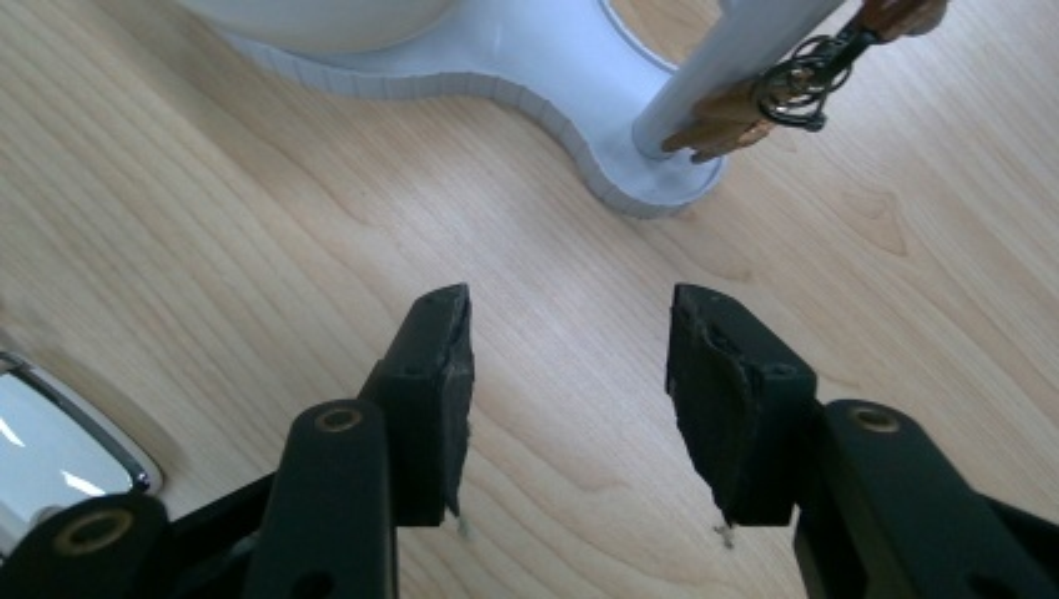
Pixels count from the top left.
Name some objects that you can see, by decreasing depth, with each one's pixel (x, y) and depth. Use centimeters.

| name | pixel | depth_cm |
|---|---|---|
| light blue plastic stand | [570, 66] | 20.4 |
| silver framed glass | [58, 450] | 16.2 |

